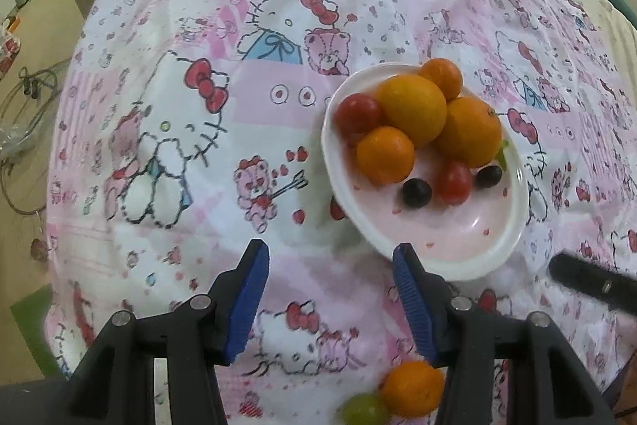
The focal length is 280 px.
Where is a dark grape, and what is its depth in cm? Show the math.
Position in the image: (416, 191)
Edges: (401, 193), (432, 193)
Size in the image = 432 − 401 = 31 px
Physical size ≈ 2.4 cm
Depth = focal length × physical size ÷ size in the image = 280 × 2.4 ÷ 31 = 21.7 cm
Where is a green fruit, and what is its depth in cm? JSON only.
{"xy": [364, 411], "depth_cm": 13.2}
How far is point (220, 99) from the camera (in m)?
0.200
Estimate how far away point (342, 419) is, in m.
0.140
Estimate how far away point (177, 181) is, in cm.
16.4
